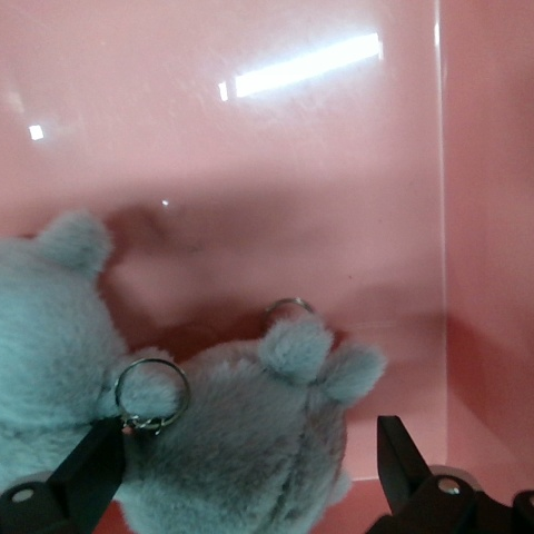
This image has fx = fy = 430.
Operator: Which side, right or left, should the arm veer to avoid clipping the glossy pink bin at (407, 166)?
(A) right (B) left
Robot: (B) left
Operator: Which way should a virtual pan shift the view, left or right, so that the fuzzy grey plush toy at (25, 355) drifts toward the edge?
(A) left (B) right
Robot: (B) right
